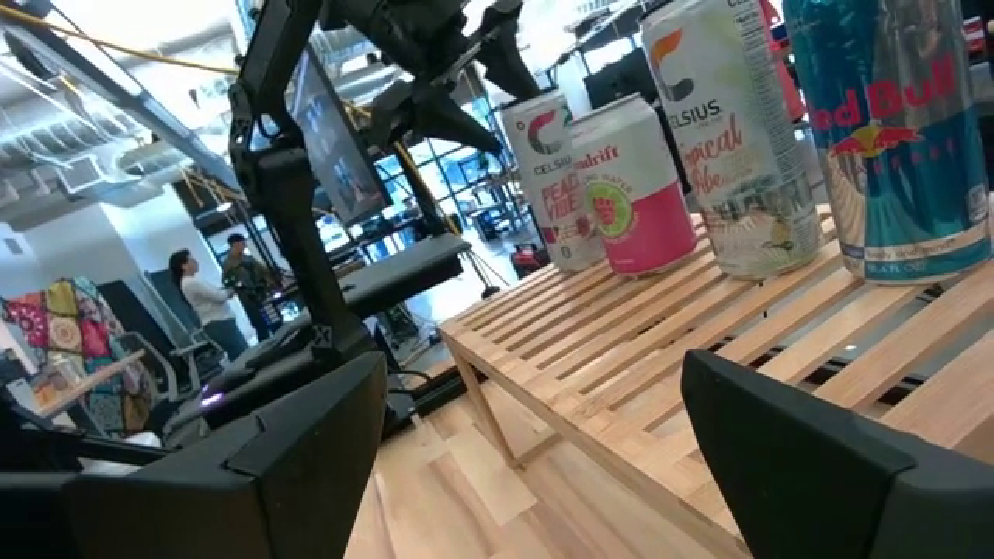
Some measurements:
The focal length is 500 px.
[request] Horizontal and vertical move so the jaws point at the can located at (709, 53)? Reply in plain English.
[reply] The move is 9.6 cm to the right and 7.5 cm up.
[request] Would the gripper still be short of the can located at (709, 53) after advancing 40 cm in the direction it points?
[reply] no
